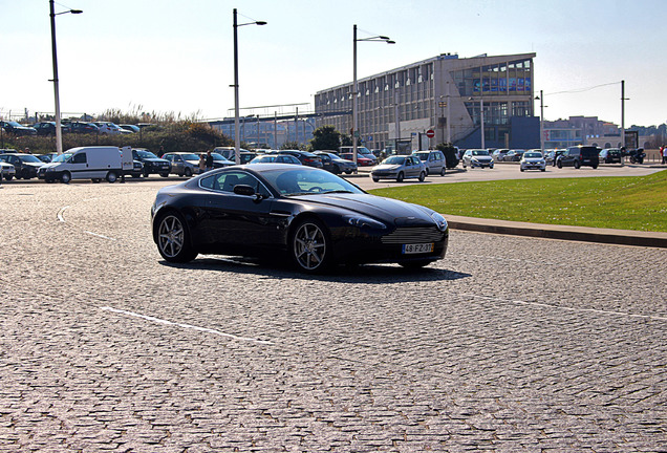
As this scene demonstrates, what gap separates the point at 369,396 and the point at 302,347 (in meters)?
1.47

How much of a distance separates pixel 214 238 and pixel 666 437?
27.0 ft

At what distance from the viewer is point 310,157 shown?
55.8 m

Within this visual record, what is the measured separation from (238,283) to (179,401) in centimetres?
502

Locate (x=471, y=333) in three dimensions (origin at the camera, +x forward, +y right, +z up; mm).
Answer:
(7184, 1146, -893)

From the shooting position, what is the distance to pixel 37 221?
20.0m

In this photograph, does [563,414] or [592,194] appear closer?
[563,414]

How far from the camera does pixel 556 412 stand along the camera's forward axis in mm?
4949

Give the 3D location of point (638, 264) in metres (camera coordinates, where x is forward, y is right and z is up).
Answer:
(12.14, 4.28, -0.54)

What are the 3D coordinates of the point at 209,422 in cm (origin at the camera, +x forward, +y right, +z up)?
(481, -69, -109)

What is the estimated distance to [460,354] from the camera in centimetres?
642

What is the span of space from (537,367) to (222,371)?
2187 millimetres

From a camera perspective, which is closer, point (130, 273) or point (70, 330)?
point (70, 330)

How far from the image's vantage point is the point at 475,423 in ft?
15.6

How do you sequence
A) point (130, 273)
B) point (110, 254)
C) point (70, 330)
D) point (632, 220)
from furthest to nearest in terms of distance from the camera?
point (632, 220)
point (110, 254)
point (130, 273)
point (70, 330)

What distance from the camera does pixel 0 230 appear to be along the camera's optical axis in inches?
704

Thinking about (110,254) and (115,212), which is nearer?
(110,254)

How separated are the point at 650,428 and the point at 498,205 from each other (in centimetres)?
1966

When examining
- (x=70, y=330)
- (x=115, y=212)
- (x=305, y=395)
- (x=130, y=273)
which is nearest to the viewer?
(x=305, y=395)

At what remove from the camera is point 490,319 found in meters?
7.86

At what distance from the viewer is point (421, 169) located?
4653 cm

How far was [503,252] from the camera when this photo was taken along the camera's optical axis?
1375 centimetres

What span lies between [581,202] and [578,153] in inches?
1797
